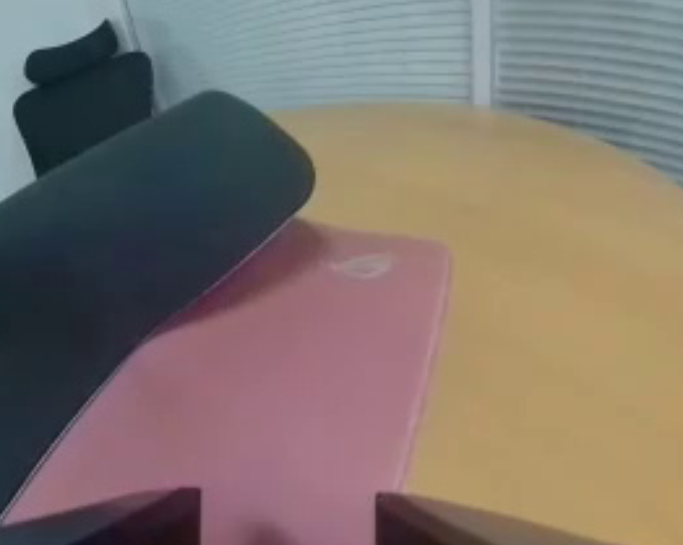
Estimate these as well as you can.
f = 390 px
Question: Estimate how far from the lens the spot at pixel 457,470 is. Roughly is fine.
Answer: About 6 in.

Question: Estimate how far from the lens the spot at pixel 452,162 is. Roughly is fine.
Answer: About 18 in.

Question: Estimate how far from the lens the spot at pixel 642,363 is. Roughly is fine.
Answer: About 8 in.

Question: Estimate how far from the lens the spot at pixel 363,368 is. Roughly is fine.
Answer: About 8 in.

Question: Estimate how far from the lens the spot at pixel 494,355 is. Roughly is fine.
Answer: About 9 in.

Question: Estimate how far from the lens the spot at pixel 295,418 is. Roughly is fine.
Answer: About 7 in.

